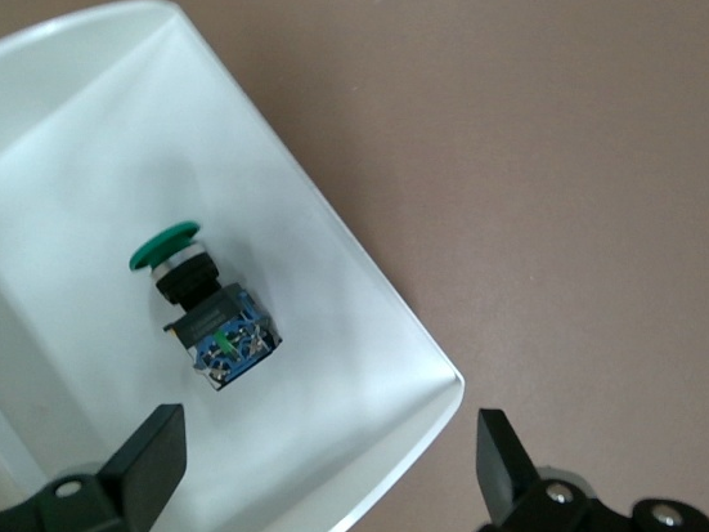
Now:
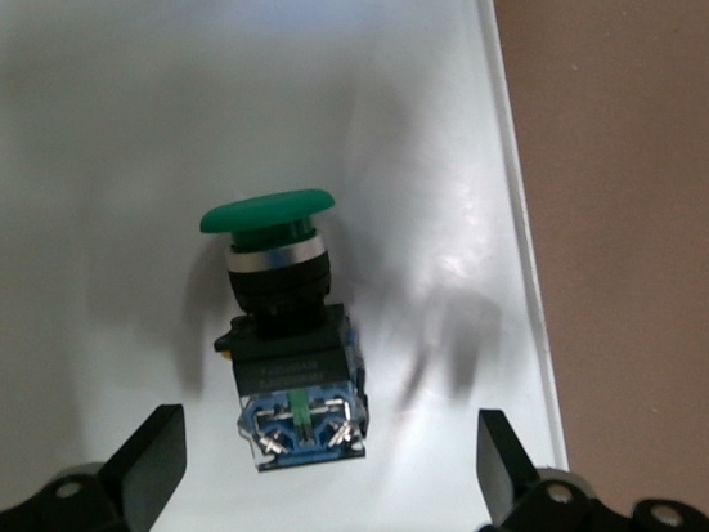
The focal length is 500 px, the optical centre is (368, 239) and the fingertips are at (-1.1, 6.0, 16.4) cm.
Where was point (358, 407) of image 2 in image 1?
[254, 327]
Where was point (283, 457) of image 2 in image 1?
[228, 376]
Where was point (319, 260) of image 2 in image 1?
[201, 256]
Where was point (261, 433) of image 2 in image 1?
[209, 367]
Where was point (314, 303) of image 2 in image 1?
[206, 280]
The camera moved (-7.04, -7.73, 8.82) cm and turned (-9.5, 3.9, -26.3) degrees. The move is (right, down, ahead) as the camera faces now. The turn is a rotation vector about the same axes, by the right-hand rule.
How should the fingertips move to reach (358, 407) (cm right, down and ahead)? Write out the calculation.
Match in image 1: (254, 327)
Lens distortion: small
With the camera's turn undone = (254, 327) rotated by (9.5, -3.9, 26.3) degrees = (211, 179)
Parallax in y = 179 - 407 = -228 px
Pixels from centre = 179 - 239 = -60 px
Depth = (focal length × move down - pixels from centre × move ahead) / parallax = (500 × (-7.73) - (-60) × 8.82) / (-228) = (-3865 - (-529.2)) / (-228) = -3335.8 / (-228) = 14.6 cm
Right of the camera = (x - centre x) × depth / focal length = (358 - 368) × 14.6 / 500 = -0.3 cm
Down from the camera = (y - centre y) × depth / focal length = (407 - 239) × 14.6 / 500 = 4.9 cm
From the fingertips = (right, down, depth) - fingertips = (-0.3, 4.9, 14.6) - (-1.1, 6.0, 16.4) = (0.8, -1.1, -1.8) cm
Is that point where the fingertips would close? maybe
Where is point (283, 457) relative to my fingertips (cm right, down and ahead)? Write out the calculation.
Match in image 1: (228, 376)
Lens distortion: small
With the camera's turn undone = (228, 376) rotated by (9.5, -3.9, 26.3) degrees = (167, 212)
Parallax in y = 212 - 457 = -245 px
Pixels from centre = 212 - 239 = -27 px
Depth = (focal length × move down - pixels from centre × move ahead) / parallax = (500 × (-7.73) - (-27) × 8.82) / (-245) = (-3865 - (-238.14)) / (-245) = -3626.86 / (-245) = 14.8 cm
Right of the camera = (x - centre x) × depth / focal length = (283 - 368) × 14.8 / 500 = -2.5 cm
Down from the camera = (y - centre y) × depth / focal length = (457 - 239) × 14.8 / 500 = 6.5 cm
From the fingertips = (right, down, depth) - fingertips = (-2.5, 6.5, 14.8) - (-1.1, 6.0, 16.4) = (-1.4, 0.5, -1.6) cm
Is that point where the fingertips would close? yes
